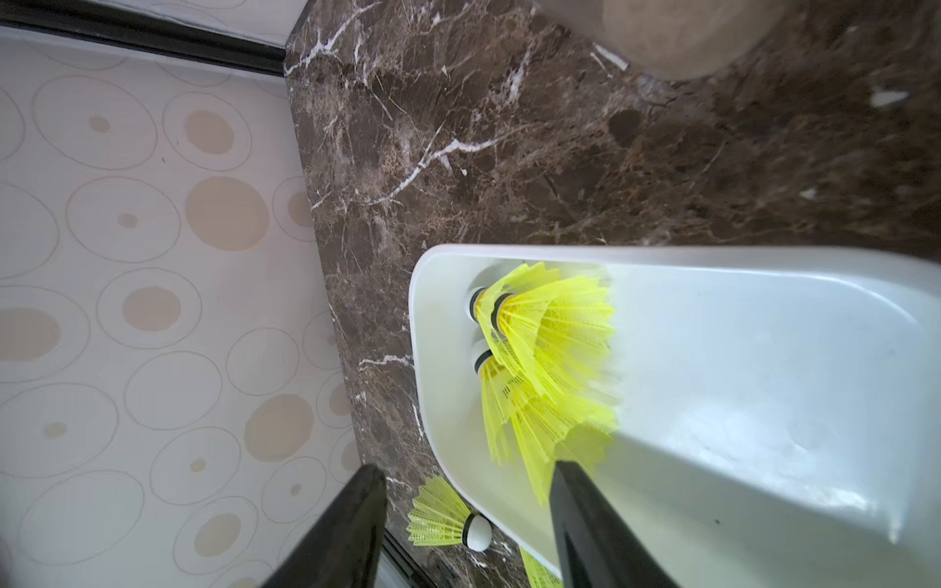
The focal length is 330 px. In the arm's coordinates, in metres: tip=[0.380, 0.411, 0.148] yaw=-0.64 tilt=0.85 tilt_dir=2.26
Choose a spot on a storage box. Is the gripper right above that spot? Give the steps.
Storage box: at (763, 356)
Spot straight below the gripper: (648, 345)
Gap right in the picture ≈ 0.045 m
Gap up in the picture ≈ 0.011 m, ignoring height (the point only appears below the landing spot because of the viewpoint)
Picture right, in the arm's axes = (cos(yaw), sin(yaw)) = (cos(-0.64), sin(-0.64)) = (0.802, -0.597)
Picture up, in the arm's axes = (-sin(yaw), cos(yaw)) = (0.597, 0.802)
Move = gap right × picture right + gap up × picture up = 0.045 × (0.802, -0.597) + 0.011 × (0.597, 0.802) = (0.043, -0.018) m
New position = tip + move = (0.380, 0.411) + (0.043, -0.018) = (0.423, 0.393) m
Distance to move = √(0.043² + (-0.018)²) = 0.047 m
Lined up (within 0.02 m)? 0.047 ≥ 0.02, so no
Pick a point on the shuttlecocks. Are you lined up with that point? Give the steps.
Shuttlecocks: at (550, 331)
Spot straight below the gripper: (648, 345)
Gap right in the picture ≈ -0.050 m
Gap up in the picture ≈ -0.002 m
Picture right, in the arm's axes = (cos(yaw), sin(yaw)) = (cos(-0.64), sin(-0.64)) = (0.802, -0.597)
Picture up, in the arm's axes = (-sin(yaw), cos(yaw)) = (0.597, 0.802)
Move = gap right × picture right + gap up × picture up = -0.050 × (0.802, -0.597) + (-0.002) × (0.597, 0.802) = (-0.041, 0.028) m
New position = tip + move = (0.380, 0.411) + (-0.041, 0.028) = (0.339, 0.439) m
Distance to move = √((-0.041)² + 0.028²) = 0.050 m
Lined up (within 0.02 m)? 0.050 ≥ 0.02, so no
